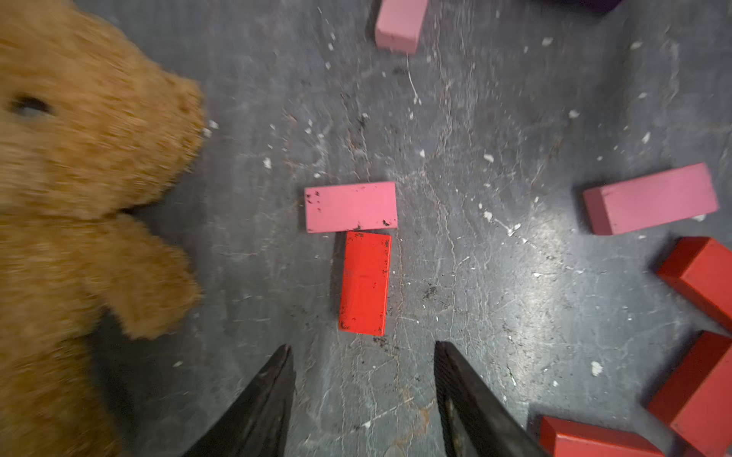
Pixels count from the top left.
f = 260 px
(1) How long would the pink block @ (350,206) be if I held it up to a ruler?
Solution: 5.9cm, roughly.
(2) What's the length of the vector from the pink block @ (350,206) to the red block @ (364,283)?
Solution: Straight line: 4.6cm.
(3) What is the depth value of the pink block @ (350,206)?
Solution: Somewhere near 16.5cm.
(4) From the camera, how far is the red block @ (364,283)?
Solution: Around 16.2cm.
